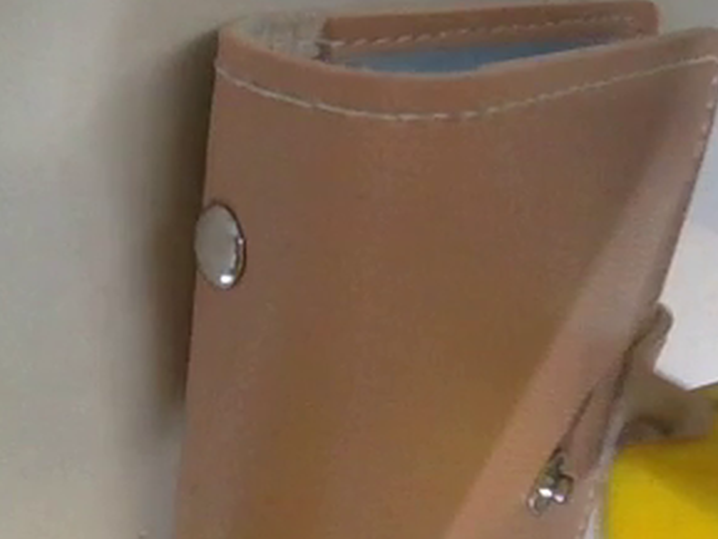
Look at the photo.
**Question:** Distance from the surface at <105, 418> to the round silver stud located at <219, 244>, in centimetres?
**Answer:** 2.0

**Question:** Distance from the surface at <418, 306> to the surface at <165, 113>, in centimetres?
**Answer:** 2.6

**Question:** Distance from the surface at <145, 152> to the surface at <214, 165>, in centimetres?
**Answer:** 0.6

